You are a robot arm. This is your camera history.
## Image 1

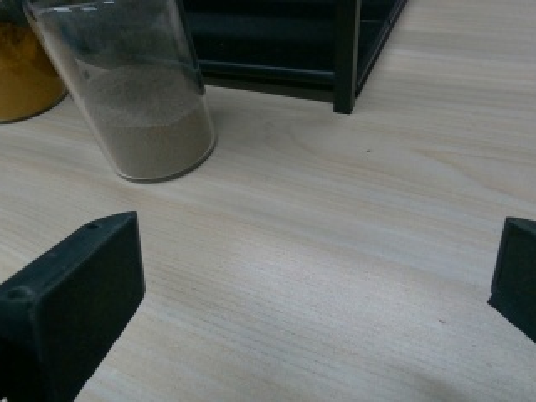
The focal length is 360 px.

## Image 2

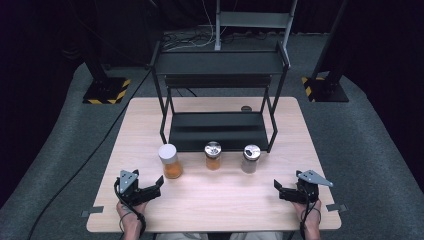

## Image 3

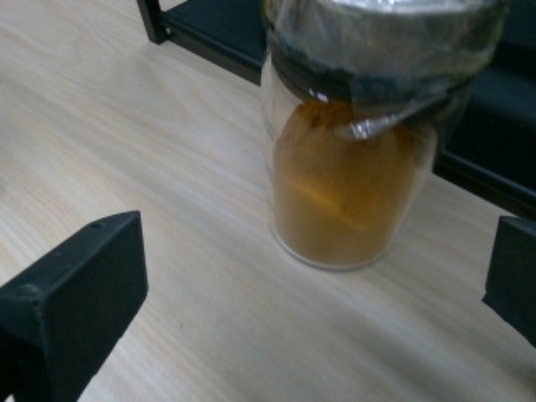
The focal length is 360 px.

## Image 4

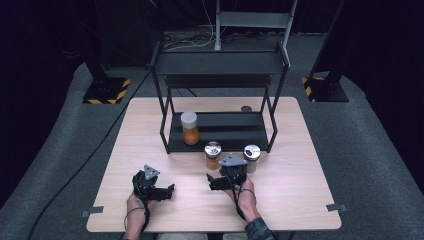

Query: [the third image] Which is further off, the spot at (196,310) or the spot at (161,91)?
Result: The spot at (161,91)
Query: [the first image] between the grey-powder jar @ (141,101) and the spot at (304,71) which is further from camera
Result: The spot at (304,71)
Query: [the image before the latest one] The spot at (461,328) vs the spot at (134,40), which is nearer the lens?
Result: The spot at (461,328)
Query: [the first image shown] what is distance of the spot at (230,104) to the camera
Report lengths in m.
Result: 0.287 metres
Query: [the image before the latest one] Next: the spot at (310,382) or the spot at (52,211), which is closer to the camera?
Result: The spot at (310,382)
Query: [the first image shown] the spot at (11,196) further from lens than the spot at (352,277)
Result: Yes
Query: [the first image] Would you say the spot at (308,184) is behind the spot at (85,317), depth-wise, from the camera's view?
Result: Yes
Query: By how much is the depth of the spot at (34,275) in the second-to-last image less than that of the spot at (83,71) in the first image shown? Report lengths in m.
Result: 0.122 metres
